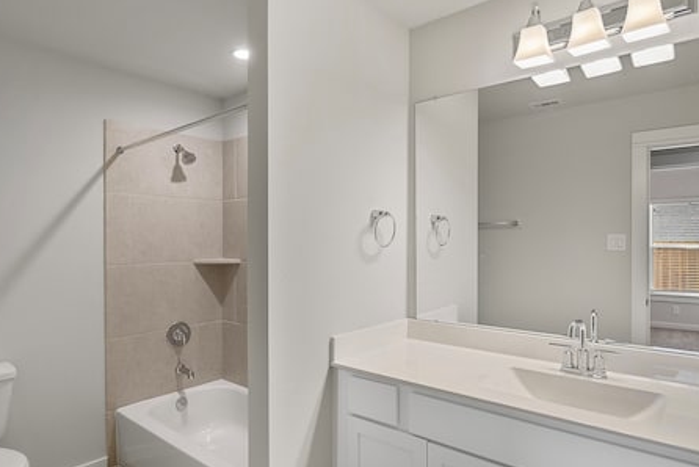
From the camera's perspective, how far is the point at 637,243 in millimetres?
1771

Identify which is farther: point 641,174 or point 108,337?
point 108,337

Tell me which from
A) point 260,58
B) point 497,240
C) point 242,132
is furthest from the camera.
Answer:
point 242,132

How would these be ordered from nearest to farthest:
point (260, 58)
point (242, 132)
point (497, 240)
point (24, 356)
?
point (260, 58) < point (497, 240) < point (24, 356) < point (242, 132)

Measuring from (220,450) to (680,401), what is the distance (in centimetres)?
255

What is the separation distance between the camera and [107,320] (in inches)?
112

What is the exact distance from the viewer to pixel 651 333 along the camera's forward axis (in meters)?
1.71

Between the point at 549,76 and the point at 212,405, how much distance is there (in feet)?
9.58

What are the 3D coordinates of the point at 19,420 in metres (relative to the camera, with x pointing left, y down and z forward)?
(1.77, 1.00, 2.50)

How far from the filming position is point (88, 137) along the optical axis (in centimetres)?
277

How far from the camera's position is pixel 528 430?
1411 mm

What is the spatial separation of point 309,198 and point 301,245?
0.19m

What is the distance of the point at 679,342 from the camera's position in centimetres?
165

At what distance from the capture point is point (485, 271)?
216cm

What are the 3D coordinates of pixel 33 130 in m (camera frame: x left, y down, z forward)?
(1.74, -0.57, 2.54)

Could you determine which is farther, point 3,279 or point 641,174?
point 3,279

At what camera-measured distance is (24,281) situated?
251 cm

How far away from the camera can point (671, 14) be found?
1.61 metres

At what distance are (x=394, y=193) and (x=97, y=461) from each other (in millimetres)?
2392

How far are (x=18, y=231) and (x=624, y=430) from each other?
286 cm

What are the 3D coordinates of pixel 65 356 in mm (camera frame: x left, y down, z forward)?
(1634, 705, 2671)

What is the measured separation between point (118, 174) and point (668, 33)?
114 inches

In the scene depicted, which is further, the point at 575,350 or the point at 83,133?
the point at 83,133
